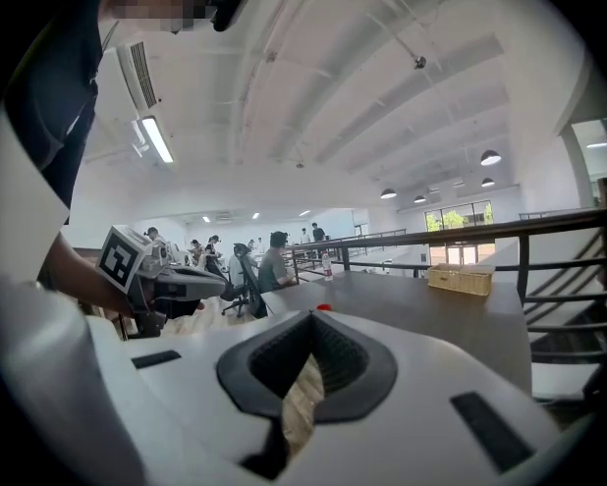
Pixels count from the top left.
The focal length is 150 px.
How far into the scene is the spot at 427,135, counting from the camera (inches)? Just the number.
110.7

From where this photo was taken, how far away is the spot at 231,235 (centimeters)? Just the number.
536.2

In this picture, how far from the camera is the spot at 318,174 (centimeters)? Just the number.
484.2

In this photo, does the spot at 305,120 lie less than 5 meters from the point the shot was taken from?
yes

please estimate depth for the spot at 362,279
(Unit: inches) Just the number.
39.8

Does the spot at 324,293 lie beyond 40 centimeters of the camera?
yes

